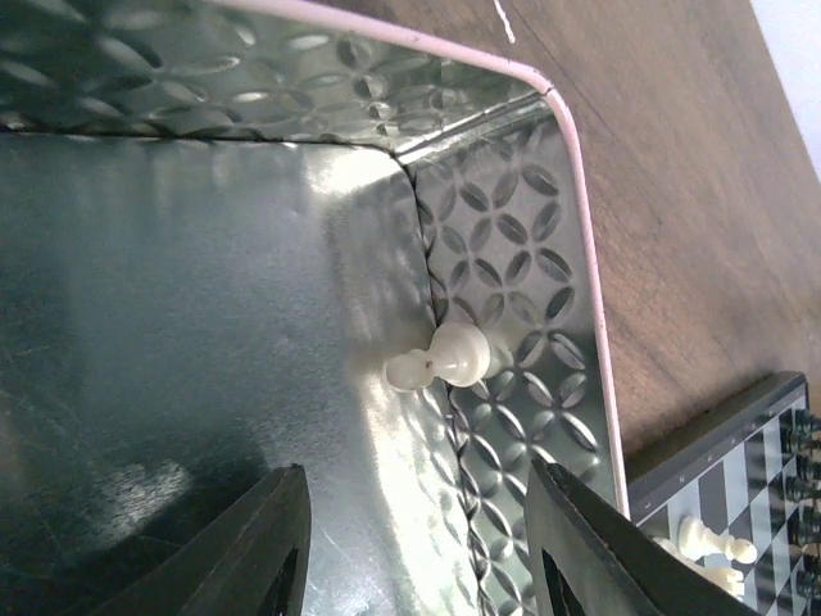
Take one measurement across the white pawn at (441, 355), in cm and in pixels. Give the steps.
True span ~ 2.4 cm
Edge pixels: (389, 359), (489, 352)
Span in pixels = sqrt((489 - 389)**2 + (359 - 352)**2) = 100 px
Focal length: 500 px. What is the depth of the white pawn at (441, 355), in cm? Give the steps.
Distance from the camera = focal length * true span / span in pixels = 500 * 2.4 / 100 = 12.0 cm
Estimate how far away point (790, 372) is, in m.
0.345
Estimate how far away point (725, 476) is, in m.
0.233
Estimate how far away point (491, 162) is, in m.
0.107
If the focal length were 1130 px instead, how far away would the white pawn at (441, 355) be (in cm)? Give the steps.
Distance from the camera = focal length * true span / span in pixels = 1130 * 2.4 / 100 = 27.1 cm
